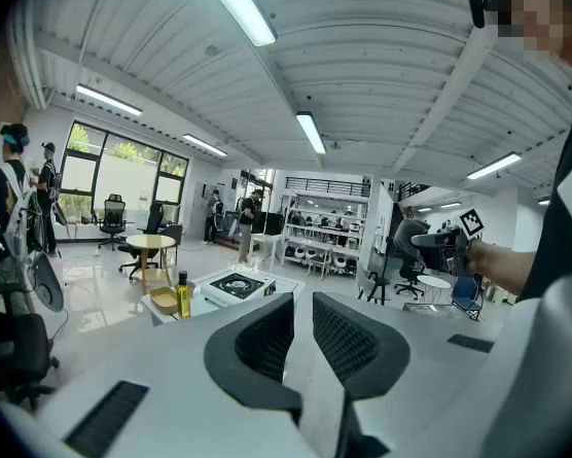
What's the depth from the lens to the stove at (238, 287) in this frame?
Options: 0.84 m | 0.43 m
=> 0.84 m
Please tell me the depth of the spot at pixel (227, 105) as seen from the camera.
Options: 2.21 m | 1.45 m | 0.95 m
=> 2.21 m
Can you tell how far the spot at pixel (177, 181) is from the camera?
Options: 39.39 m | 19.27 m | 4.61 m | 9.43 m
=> 4.61 m
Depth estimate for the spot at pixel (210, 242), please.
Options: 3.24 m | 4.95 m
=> 4.95 m
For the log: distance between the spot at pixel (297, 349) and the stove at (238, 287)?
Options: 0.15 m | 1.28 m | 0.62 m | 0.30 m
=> 1.28 m
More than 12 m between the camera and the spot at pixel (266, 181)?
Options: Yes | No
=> No
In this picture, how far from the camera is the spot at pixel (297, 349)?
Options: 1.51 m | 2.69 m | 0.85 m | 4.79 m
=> 1.51 m
